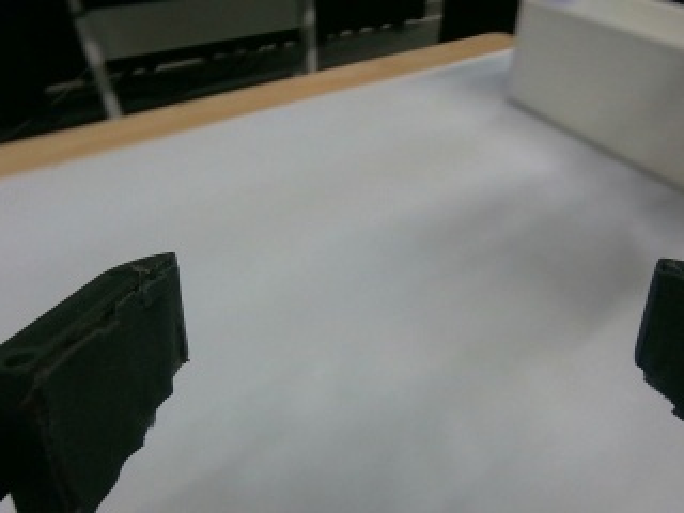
Operator: So which is further, the surface at column 576, row 353 or the surface at column 116, row 33? Reply in plain English.
Robot: My answer is the surface at column 116, row 33.
Operator: How far is the surface at column 266, row 116 from where the picture was taken? Round it. Reply in plain English.
Robot: Roughly 43 cm from the viewpoint.
Operator: Distance, the surface at column 97, row 20 to the surface at column 576, row 353? Round it. Reply in plain English.
Robot: Straight line: 168 cm.
Operator: Depth-wise, which is further back, the surface at column 605, row 437 or the surface at column 97, row 20? Reply in plain English.
Robot: Probably the surface at column 97, row 20.
Operator: Distance of the surface at column 234, row 377 from the lens? Round it. Reply in plain English.
Robot: It's roughly 23 cm from the lens.
